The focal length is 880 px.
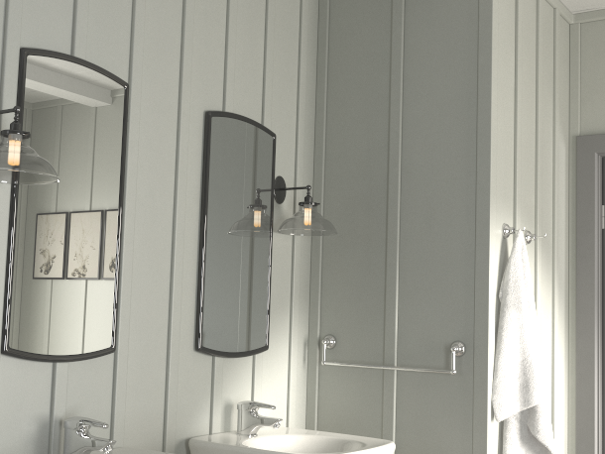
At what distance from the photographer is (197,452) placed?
9.35ft

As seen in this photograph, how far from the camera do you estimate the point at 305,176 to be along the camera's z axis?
3603mm

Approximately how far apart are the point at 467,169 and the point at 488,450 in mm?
1025

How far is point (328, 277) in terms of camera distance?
357cm

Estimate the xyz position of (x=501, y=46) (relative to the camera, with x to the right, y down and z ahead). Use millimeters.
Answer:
(760, -693, 3409)

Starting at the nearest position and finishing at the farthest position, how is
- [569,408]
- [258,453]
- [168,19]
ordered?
[258,453]
[168,19]
[569,408]

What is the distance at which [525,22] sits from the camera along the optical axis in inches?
144

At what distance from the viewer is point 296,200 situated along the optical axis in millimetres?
3514

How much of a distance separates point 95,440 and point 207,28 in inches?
58.9

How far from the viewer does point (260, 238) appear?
10.8 ft

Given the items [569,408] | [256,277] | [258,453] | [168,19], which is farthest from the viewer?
[569,408]

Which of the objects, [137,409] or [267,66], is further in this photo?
[267,66]

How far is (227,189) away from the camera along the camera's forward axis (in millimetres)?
3123

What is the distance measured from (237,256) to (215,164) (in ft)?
1.14

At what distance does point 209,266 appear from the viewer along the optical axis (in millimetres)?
3023

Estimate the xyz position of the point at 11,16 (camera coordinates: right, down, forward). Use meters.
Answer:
(-0.79, -0.57, 2.34)

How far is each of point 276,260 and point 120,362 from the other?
0.92 metres

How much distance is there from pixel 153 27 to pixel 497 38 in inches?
51.9

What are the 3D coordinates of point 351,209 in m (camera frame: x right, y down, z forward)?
(0.20, -0.07, 3.55)

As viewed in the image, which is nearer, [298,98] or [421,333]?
[421,333]

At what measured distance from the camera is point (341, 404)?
3.48m

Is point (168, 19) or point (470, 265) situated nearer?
point (168, 19)

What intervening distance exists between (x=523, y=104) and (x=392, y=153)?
0.60m
